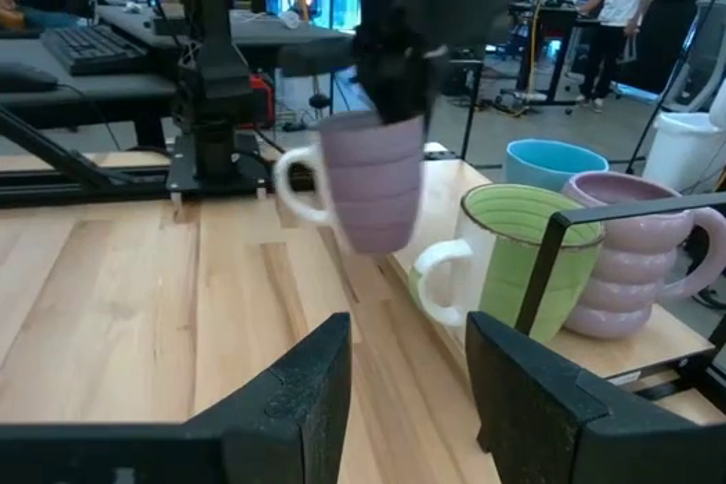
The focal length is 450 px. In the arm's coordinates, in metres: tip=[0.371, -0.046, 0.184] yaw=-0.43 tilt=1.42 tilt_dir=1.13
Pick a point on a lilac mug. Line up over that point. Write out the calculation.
Lilac mug: at (374, 180)
Where the gripper would land: below the picture
Offset right in the picture ~ -0.007 m
Offset up in the picture ~ 0.230 m
Picture right, in the arm's axes = (cos(yaw), sin(yaw)) = (cos(-0.43), sin(-0.43)) = (0.909, -0.417)
Picture up, in the arm's axes = (-sin(yaw), cos(yaw)) = (0.417, 0.909)
Move = offset right * picture right + offset up * picture up = -0.007 * (0.909, -0.417) + 0.230 * (0.417, 0.909) = (0.090, 0.212) m
New position = tip + move = (0.371, -0.046) + (0.090, 0.212) = (0.461, 0.166) m
Distance to move = sqrt(0.090**2 + 0.212**2) = 0.230 m
Lined up before the move (within 0.02 m)? 0.230 >= 0.02, so no
